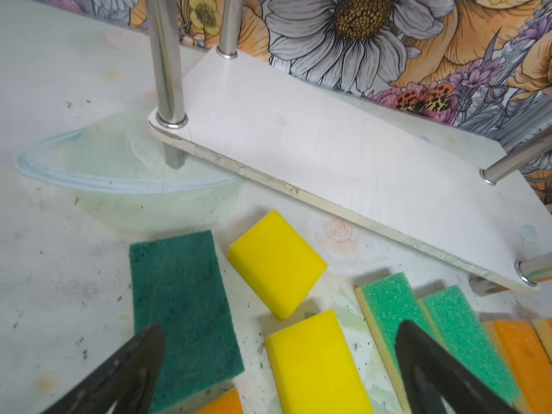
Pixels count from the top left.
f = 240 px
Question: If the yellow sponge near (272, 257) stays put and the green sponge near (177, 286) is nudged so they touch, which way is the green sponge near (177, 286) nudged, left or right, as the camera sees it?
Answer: right

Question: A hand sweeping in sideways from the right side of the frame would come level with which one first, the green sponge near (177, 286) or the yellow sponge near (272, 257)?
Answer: the yellow sponge

